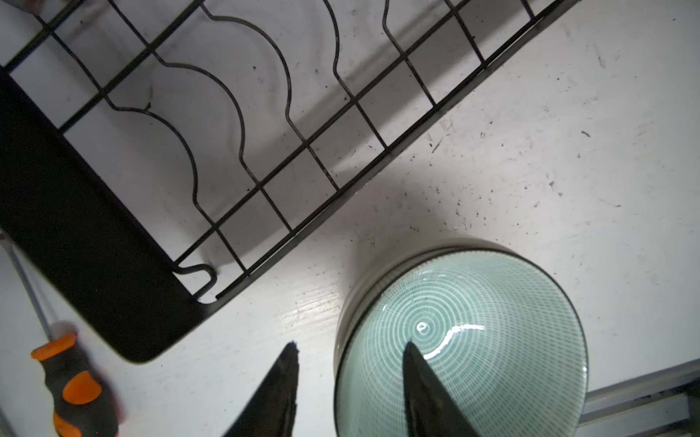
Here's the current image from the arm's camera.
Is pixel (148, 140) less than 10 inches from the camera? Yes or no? yes
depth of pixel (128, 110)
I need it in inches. Roughly 5.9 inches from the viewpoint.
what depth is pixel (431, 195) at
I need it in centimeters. It's roughly 17.0 centimeters from the lens.
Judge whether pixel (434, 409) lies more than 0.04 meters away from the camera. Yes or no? yes
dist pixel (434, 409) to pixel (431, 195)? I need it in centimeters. Approximately 12.7 centimeters.
